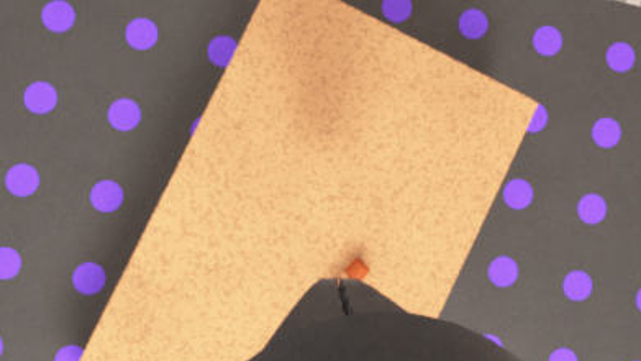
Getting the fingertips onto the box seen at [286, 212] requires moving 21 mm to the left, 17 mm up and 51 mm forward.
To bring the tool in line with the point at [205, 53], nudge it left.
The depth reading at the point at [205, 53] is 272 mm.
